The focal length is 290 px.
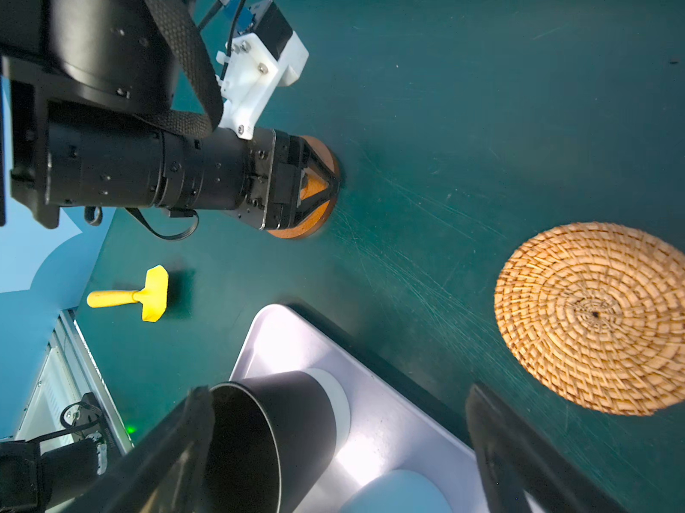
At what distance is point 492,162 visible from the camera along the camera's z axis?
228 mm

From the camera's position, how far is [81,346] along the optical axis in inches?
20.50

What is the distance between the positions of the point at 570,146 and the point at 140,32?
0.870 feet

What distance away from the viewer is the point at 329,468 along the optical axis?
0.263 m

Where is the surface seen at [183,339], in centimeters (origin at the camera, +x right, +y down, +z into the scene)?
(-21.1, 10.1, 38.4)

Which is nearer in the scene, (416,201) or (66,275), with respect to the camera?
(416,201)

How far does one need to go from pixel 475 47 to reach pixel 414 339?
0.239 metres

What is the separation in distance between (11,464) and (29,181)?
0.400 m

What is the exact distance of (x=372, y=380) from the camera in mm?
252

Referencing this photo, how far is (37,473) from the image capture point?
356 millimetres

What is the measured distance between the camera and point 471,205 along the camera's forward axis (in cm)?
23.2

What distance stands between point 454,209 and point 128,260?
0.518 metres

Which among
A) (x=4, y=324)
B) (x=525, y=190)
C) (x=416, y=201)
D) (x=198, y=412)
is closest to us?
(x=198, y=412)

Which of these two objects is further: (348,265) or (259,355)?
(259,355)

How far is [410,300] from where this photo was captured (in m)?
0.246

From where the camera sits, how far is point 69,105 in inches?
4.95

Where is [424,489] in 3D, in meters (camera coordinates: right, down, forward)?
(0.055, 0.146, 0.206)

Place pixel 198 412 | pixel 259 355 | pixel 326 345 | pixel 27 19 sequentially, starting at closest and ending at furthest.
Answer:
1. pixel 198 412
2. pixel 27 19
3. pixel 326 345
4. pixel 259 355

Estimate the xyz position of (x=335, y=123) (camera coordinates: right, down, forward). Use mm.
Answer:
(-7, -136, 305)

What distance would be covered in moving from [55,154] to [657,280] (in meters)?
0.325

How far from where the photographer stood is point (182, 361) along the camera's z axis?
1.243 feet

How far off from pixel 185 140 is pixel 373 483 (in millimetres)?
237

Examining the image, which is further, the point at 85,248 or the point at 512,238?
the point at 85,248
